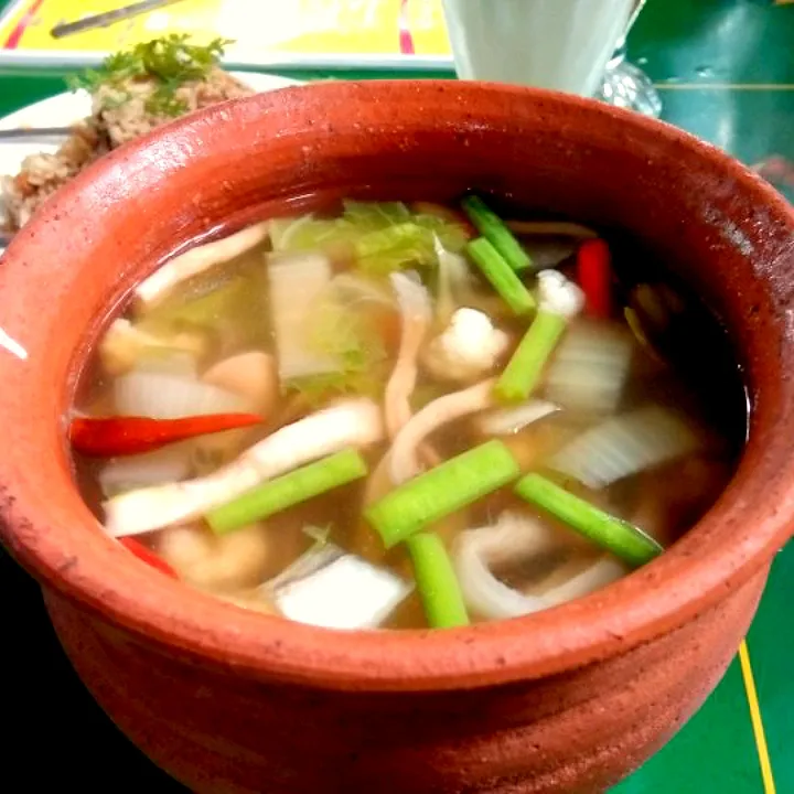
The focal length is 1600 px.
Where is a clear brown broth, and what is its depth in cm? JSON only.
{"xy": [626, 500], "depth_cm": 36.2}
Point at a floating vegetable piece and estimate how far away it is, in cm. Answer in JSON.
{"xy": [247, 468], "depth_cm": 36.6}
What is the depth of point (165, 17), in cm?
65.1
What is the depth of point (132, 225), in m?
0.380
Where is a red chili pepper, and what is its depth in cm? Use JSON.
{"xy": [147, 431], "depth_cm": 37.1}
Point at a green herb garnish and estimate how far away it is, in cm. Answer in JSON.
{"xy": [153, 68], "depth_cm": 54.8}
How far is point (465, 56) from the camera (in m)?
0.531
